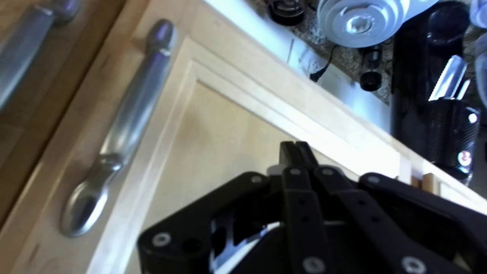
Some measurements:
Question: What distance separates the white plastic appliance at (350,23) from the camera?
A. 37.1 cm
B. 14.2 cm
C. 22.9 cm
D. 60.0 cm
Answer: D

